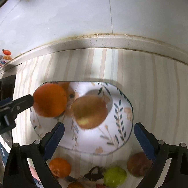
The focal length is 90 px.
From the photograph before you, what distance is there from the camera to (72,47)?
243 mm

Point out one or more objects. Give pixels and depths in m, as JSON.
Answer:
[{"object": "striped counter covering", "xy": [157, 94], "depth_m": 0.180}, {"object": "white tiled wall", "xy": [113, 21], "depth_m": 0.146}, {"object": "leaf-patterned plate", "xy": [121, 115], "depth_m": 0.178}]

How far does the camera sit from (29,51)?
256 millimetres

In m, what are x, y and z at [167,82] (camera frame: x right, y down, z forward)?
(0.195, -0.034, 0.177)

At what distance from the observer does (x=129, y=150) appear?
17.1cm

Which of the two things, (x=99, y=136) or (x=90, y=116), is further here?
(x=99, y=136)

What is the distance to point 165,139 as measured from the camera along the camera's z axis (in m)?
0.15

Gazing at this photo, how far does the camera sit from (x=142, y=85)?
19.2 centimetres

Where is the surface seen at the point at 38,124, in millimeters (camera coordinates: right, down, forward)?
(-166, 86, 215)

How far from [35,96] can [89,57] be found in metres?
0.17

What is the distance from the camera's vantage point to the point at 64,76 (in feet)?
0.79

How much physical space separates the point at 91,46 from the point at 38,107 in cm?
21.0

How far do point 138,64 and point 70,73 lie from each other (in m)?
0.18

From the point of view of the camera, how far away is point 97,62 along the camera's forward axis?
0.23 m

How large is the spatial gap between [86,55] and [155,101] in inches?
8.74

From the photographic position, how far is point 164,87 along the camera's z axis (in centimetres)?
17.9

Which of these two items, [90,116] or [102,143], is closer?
[90,116]

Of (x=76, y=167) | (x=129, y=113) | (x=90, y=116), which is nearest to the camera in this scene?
(x=90, y=116)
